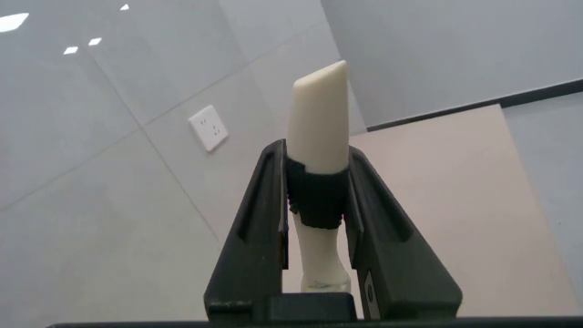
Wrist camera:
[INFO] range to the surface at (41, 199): 0.43 m
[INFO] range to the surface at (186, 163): 0.66 m
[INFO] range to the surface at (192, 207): 0.66 m
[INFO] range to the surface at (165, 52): 0.65 m
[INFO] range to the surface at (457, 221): 0.63 m
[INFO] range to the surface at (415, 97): 2.11 m
